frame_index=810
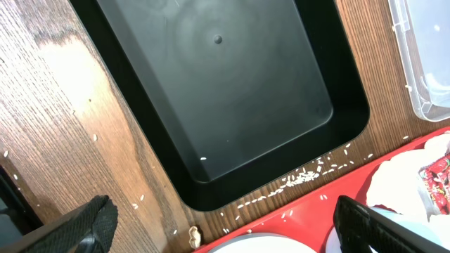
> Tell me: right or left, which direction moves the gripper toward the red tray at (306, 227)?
Right
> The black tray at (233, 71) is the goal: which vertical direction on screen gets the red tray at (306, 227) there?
Up
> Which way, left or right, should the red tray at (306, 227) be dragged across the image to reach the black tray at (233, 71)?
Left
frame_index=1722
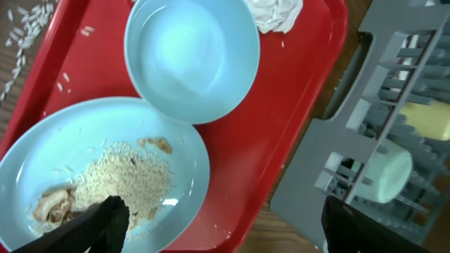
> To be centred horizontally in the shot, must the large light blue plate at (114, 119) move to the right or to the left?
Right
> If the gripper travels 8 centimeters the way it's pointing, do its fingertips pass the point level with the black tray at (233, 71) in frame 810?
No
